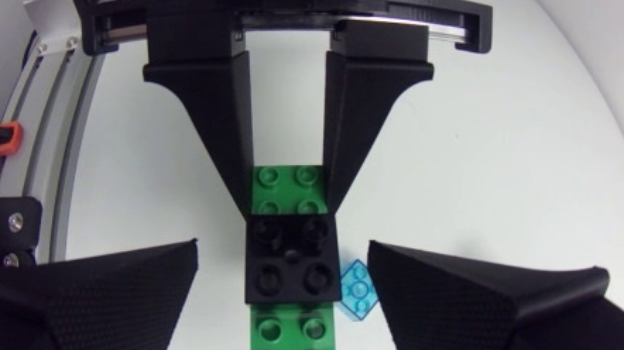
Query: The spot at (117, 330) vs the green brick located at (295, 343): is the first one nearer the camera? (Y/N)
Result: Y.
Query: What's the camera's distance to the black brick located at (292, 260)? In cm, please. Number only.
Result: 10.4
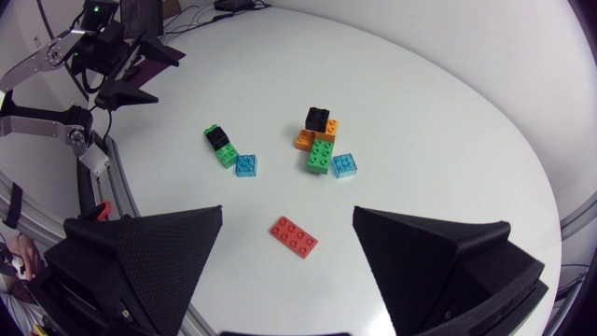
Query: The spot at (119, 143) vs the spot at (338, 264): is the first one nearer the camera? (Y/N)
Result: N.
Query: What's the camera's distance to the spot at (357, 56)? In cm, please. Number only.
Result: 54.8
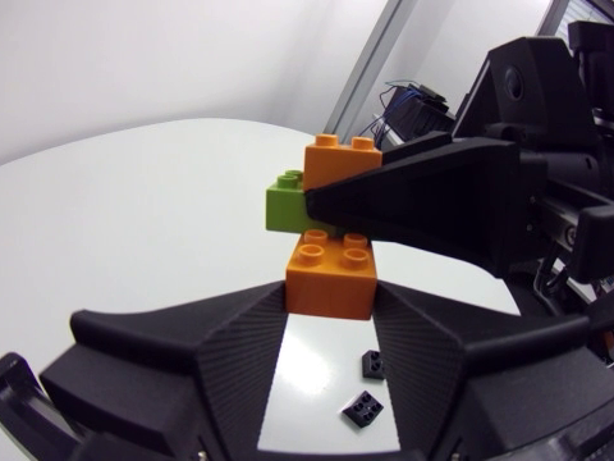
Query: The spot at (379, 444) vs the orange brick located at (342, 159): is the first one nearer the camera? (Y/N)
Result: N.
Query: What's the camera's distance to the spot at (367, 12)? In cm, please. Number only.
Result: 83.0
